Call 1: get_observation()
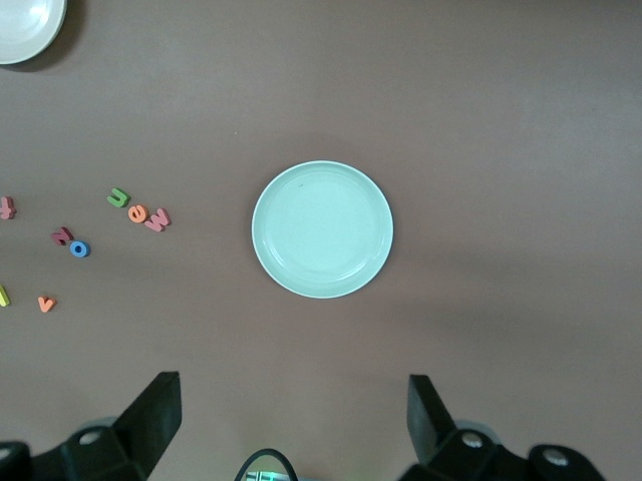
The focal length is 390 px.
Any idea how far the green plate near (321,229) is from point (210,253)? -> 17 cm
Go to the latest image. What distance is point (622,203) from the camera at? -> 54 cm
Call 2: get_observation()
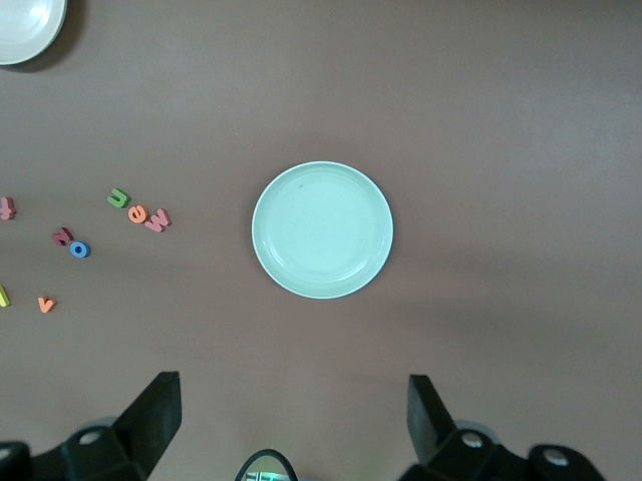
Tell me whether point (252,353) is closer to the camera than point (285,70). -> Nope
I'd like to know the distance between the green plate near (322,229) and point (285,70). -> 22 cm
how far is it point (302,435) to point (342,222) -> 38 cm
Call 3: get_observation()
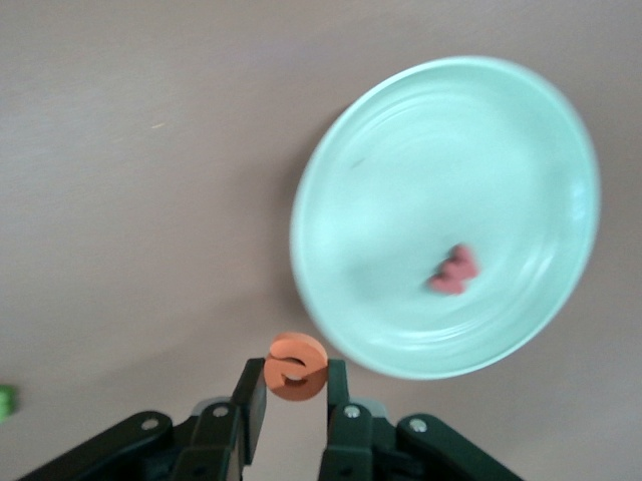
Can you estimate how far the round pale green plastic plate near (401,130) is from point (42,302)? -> 24 cm
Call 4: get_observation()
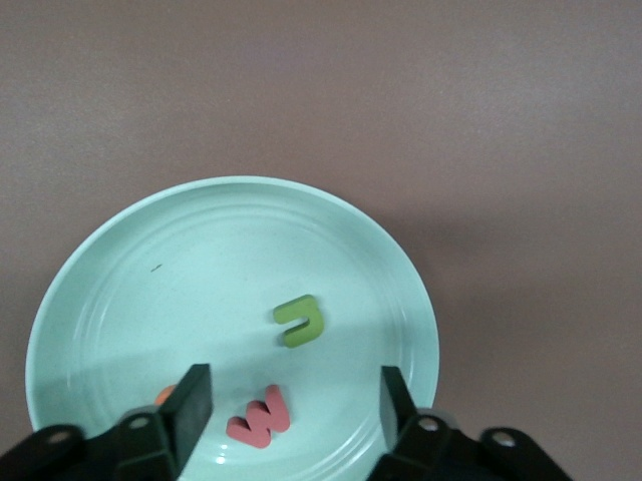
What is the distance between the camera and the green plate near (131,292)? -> 20 cm
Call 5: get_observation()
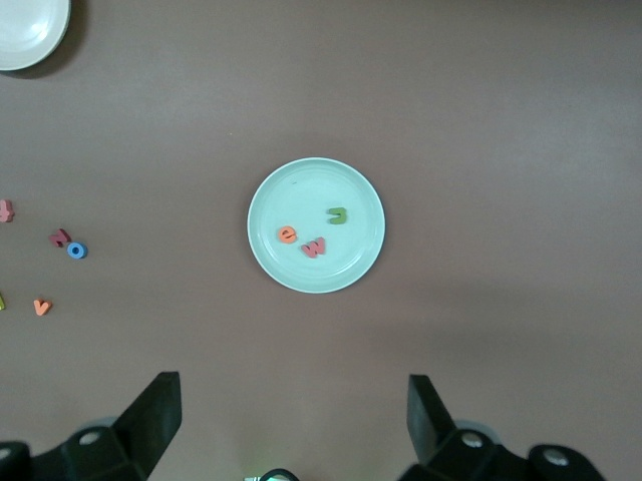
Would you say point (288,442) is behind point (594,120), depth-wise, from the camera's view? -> Yep
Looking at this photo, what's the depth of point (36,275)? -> 61 cm
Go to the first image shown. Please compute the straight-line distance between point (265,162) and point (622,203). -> 51 cm
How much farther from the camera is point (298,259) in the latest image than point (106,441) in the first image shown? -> 49 cm
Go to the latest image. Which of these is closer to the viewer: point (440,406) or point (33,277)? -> Point (440,406)
